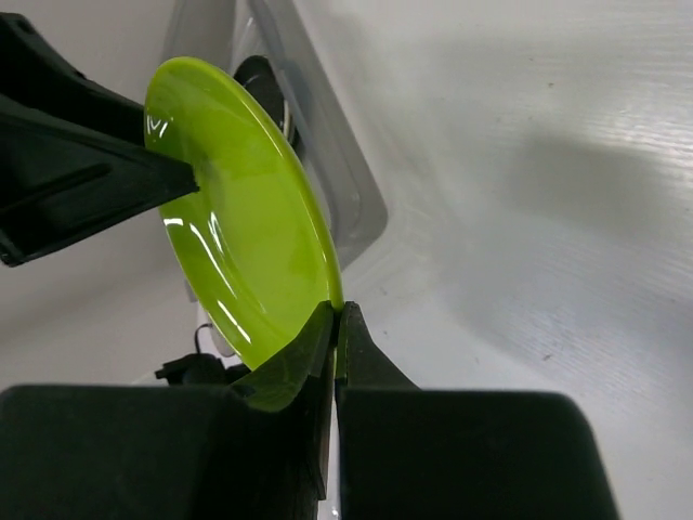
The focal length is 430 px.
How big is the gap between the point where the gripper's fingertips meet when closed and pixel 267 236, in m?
0.06

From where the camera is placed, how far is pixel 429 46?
343 millimetres

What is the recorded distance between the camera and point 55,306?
64.8cm

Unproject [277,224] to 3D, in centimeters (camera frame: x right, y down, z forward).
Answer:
(-3.2, -1.3, 17.5)

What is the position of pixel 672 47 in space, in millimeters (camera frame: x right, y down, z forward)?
(166, -110, 220)

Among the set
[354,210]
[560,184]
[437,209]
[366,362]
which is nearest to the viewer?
[366,362]

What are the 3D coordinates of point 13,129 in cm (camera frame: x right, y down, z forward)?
(-14.2, -5.3, 17.4)

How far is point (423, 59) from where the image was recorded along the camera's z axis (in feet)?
1.14

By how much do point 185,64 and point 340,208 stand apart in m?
0.30

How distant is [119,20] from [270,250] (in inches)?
22.66

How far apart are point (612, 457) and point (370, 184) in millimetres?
285

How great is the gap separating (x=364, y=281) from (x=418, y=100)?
0.587 ft

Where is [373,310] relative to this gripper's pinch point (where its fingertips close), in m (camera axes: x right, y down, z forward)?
(0.023, 0.034, 0.276)

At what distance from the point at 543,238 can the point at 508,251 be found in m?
0.03

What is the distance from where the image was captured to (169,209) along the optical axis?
0.23 meters

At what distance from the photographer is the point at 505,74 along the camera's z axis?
11.59 inches

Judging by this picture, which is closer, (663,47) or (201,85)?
(201,85)

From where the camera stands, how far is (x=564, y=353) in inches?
10.97

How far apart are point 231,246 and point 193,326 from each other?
0.66 metres

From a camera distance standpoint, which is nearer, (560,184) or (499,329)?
(560,184)

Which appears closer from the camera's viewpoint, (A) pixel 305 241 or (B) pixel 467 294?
(A) pixel 305 241

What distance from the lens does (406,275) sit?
385mm

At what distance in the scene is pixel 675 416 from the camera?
23.3cm

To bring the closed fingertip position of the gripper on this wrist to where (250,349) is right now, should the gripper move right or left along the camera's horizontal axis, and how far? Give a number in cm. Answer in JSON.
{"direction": "left", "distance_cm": 4.9}

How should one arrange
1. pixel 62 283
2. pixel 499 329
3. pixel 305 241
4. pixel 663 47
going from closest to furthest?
pixel 305 241 → pixel 663 47 → pixel 499 329 → pixel 62 283

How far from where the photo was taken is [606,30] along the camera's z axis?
243 millimetres

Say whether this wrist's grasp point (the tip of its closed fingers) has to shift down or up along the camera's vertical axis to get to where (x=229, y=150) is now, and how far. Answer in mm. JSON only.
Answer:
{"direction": "up", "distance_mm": 65}
